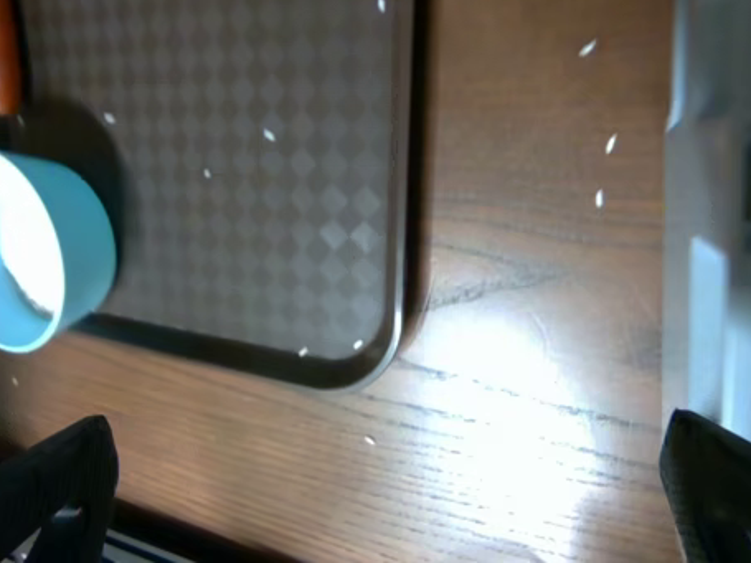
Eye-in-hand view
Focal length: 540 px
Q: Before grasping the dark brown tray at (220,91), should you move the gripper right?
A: nope
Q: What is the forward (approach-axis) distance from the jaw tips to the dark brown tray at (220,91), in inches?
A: I'd say 8.6 in.
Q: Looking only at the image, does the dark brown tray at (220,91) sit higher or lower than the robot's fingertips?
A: In the image, the dark brown tray at (220,91) appears higher than the robot's fingertips.
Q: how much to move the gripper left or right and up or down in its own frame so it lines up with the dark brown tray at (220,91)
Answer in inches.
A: You'd move 3.6 in left and 1.4 in up.
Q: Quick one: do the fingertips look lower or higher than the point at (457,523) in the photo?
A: In the photo, the fingertips appear higher than the point at (457,523).
